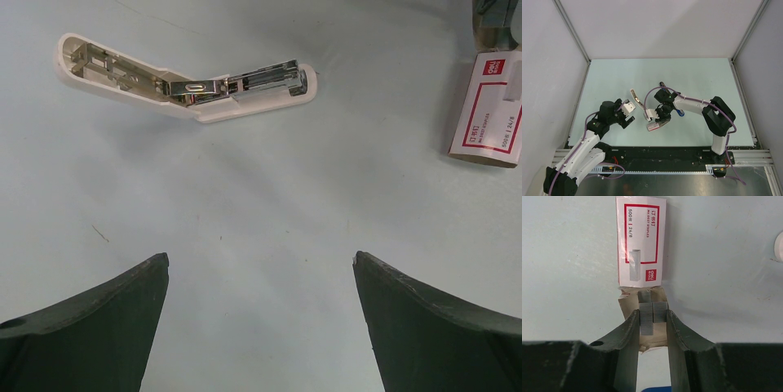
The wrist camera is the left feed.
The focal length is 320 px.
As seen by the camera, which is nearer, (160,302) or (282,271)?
(160,302)

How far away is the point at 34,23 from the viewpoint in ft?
1.121

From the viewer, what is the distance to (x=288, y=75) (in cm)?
22.5

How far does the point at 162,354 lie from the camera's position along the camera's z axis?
0.885 feet

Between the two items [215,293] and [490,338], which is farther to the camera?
[215,293]

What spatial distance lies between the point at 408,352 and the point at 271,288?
158 millimetres

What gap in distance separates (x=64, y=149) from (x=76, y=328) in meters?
0.300

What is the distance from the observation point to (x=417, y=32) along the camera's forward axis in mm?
230

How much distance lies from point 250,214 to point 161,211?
0.083m

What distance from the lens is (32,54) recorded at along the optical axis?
1.117 feet

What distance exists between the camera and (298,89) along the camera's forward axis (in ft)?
0.786

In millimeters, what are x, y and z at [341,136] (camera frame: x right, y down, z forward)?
(58, -47, 240)

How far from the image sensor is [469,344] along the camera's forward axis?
66mm

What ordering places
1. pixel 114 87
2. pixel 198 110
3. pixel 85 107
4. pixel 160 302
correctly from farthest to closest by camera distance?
pixel 85 107, pixel 198 110, pixel 114 87, pixel 160 302

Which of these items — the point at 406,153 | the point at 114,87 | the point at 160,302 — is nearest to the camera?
the point at 160,302

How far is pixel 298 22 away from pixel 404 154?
13.6cm

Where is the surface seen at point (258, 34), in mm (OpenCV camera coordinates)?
(-5, -139, 267)

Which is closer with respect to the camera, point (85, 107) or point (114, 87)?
point (114, 87)

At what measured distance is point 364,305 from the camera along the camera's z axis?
0.443 ft

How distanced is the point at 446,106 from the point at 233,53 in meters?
0.174

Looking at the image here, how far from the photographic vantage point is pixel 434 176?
21.9 cm

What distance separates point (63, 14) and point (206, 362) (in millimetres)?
372

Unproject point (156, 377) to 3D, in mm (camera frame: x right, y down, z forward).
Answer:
(-92, 153, 270)
